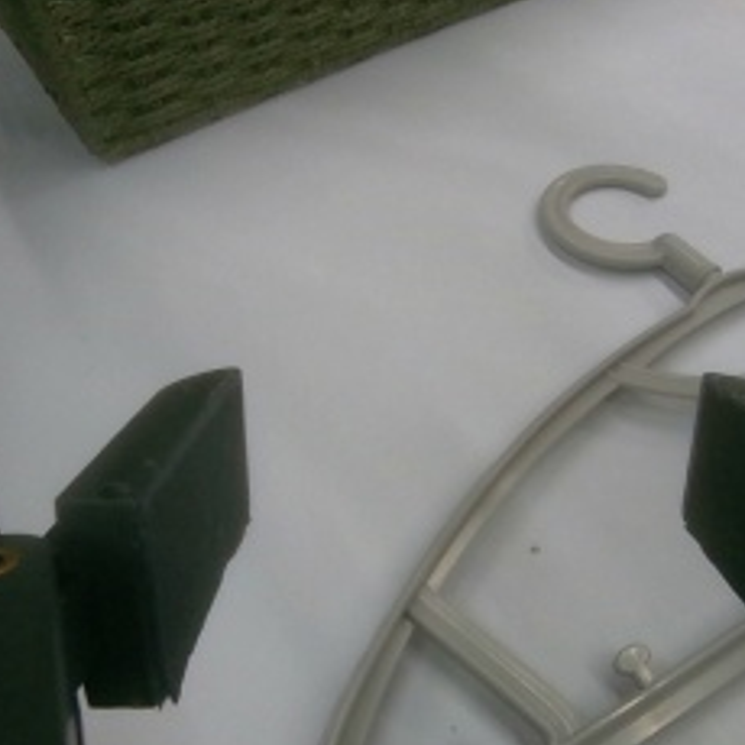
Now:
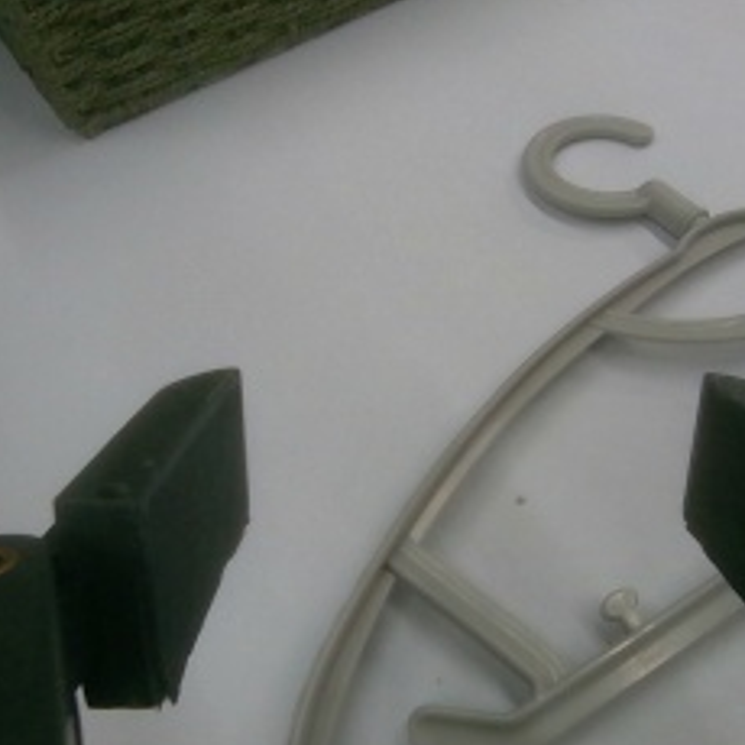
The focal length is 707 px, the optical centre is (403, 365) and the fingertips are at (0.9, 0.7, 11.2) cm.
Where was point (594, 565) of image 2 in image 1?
[607, 618]
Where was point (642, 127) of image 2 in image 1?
[657, 179]
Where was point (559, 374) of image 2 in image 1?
[575, 425]
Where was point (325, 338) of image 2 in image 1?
[342, 375]
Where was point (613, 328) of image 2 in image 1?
[628, 381]
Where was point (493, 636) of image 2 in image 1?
[510, 688]
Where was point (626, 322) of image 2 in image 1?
[641, 375]
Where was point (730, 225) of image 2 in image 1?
[742, 281]
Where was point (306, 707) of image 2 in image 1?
out of view
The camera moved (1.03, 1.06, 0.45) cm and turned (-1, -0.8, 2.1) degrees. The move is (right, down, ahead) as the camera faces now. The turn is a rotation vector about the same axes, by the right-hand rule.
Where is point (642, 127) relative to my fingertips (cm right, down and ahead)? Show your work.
In image 1: (657, 179)
Lens distortion: small
Without the rotation = (657, 179) rotated by (1, 0.8, -2.1) degrees = (662, 155)
Shift in y = 155 - 127 = 28 px
Pixels from centre = 155 - 365 = -210 px
Depth = (focal length * move down - pixels from centre * move ahead) / shift = (707 * 1.06 - (-210) * 0.45) / 28 = (749.42 - (-94.5)) / 28 = 843.92 / 28 = 30.1 cm
Right of the camera = (x - centre x) * depth / focal length = (642 - 403) * 30.1 / 707 = 10.2 cm
Down from the camera = (y - centre y) * depth / focal length = (127 - 365) * 30.1 / 707 = -10.1 cm
From the fingertips = (right, down, depth) - fingertips = (10.2, -10.1, 30.1) - (0.9, 0.7, 11.2) = (9.3, -10.8, 18.9) cm
Between the fingers? no
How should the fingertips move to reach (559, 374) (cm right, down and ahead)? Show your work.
In image 1: (575, 425)
Lens distortion: small
Without the rotation = (575, 425) rotated by (1, 0.8, -2.1) degrees = (587, 406)
Shift in y = 406 - 374 = 32 px
Pixels from centre = 406 - 365 = 41 px
Depth = (focal length * move down - pixels from centre * move ahead) / shift = (707 * 1.06 - 41 * 0.45) / 32 = (749.42 - 18.45) / 32 = 730.97 / 32 = 22.8 cm
Right of the camera = (x - centre x) * depth / focal length = (559 - 403) * 22.8 / 707 = 5.0 cm
Down from the camera = (y - centre y) * depth / focal length = (374 - 365) * 22.8 / 707 = 0.3 cm
From the fingertips = (right, down, depth) - fingertips = (5.0, 0.3, 22.8) - (0.9, 0.7, 11.2) = (4.1, -0.4, 11.6) cm
Between the fingers? no
